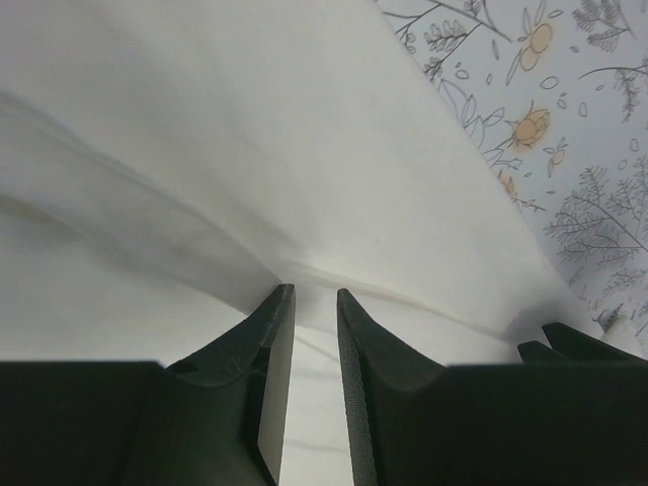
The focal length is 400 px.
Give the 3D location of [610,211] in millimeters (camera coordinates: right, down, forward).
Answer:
(180, -22, 240)

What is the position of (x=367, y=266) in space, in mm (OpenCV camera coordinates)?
(24, 9, 187)

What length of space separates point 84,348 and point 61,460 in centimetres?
15.1

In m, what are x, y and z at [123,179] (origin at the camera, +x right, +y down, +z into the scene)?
(-0.062, -0.021, 0.126)

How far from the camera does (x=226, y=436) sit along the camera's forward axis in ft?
0.175

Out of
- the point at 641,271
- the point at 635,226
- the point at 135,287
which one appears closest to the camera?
the point at 135,287

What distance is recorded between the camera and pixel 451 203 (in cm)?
18.7

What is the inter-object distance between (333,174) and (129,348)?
111 millimetres

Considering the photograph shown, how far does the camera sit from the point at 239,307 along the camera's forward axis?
6.92 inches

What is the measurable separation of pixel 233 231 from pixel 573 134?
0.171 m

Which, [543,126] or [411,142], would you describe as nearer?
[411,142]

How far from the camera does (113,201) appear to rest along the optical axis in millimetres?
129

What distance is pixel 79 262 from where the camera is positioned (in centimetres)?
14.0

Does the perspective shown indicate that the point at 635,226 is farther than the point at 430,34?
Yes

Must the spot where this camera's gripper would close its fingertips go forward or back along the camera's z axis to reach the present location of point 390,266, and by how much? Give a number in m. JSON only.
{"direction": "forward", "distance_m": 0.042}

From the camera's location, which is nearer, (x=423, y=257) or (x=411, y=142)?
(x=411, y=142)

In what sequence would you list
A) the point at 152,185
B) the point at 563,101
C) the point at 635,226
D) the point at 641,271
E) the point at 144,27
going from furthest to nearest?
the point at 641,271
the point at 635,226
the point at 563,101
the point at 152,185
the point at 144,27

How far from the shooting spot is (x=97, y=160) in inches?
4.77

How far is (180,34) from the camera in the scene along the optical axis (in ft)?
0.371

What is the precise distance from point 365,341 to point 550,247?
0.196 metres

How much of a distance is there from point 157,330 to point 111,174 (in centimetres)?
7.1

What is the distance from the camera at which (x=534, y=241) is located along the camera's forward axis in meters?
0.225

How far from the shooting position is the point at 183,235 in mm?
146

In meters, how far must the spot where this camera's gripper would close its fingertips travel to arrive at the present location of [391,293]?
0.066

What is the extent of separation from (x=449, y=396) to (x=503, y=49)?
6.47 inches

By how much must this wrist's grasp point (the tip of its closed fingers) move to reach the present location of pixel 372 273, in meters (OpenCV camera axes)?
(0.028, -0.005, 0.041)

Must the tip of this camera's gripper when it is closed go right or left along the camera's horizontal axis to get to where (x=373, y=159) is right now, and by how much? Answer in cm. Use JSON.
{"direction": "right", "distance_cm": 2.4}
